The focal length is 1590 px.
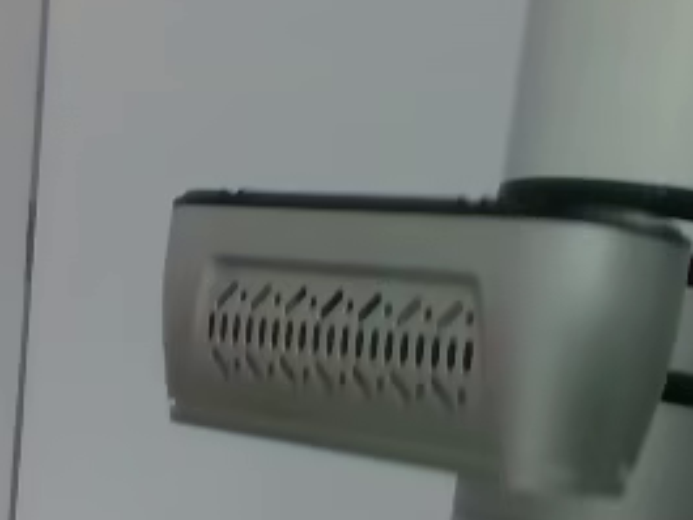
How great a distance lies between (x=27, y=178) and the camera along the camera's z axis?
873 millimetres

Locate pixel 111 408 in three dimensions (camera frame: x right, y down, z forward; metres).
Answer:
(-0.131, 0.083, 0.879)

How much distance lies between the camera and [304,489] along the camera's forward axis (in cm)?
85.9

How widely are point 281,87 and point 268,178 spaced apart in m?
0.05

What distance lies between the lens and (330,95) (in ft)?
2.77

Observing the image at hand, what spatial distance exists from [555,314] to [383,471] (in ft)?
1.86

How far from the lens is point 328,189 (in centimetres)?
84.7

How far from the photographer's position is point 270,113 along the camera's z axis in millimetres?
852

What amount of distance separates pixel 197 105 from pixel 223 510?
8.71 inches

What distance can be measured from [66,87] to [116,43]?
3.7cm

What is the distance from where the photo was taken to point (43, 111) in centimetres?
87.7

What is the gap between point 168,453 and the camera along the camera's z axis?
34.41 inches

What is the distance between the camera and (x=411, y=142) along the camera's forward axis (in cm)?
83.7

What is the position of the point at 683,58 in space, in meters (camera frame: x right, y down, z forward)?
(0.069, -0.041, 0.334)

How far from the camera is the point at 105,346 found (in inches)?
34.56

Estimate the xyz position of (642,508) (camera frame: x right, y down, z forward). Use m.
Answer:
(0.060, 0.050, 0.321)
